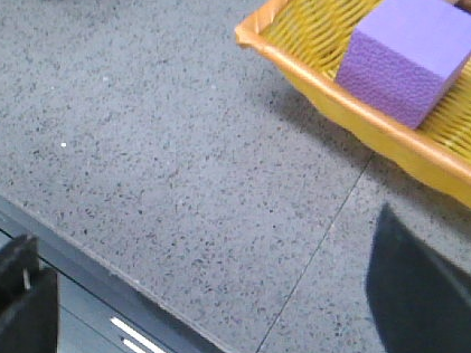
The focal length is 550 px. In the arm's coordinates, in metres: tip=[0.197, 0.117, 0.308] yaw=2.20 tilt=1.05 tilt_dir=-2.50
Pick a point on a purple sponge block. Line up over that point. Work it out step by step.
Purple sponge block: at (410, 49)
Spot straight below the gripper: below the picture
Error right in the picture ~ 0.115 m
Error up in the picture ~ 0.182 m
Picture right, in the arm's axes = (cos(yaw), sin(yaw)) = (cos(2.20), sin(2.20)) = (-0.589, 0.808)
Picture up, in the arm's axes = (-sin(yaw), cos(yaw)) = (-0.808, -0.589)
Move = error right * picture right + error up * picture up = 0.115 * (-0.589, 0.808) + 0.182 * (-0.808, -0.589) = (-0.215, -0.014) m
Goal = tip + move = (0.197, 0.117) + (-0.215, -0.014) = (-0.018, 0.103) m
Distance to move = sqrt((-0.215)**2 + (-0.014)**2) = 0.215 m
Already lined up (within 0.02 m)? 0.215 >= 0.02, so no
